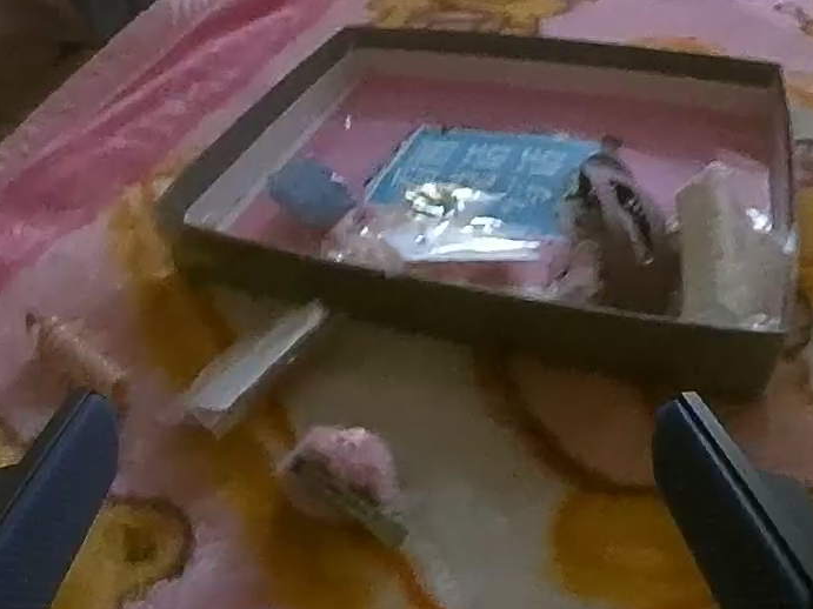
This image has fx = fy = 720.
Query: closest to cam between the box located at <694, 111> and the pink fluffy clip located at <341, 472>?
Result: the pink fluffy clip
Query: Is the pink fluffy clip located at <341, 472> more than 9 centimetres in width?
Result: no
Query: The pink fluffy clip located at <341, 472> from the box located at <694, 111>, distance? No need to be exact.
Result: about 31 centimetres
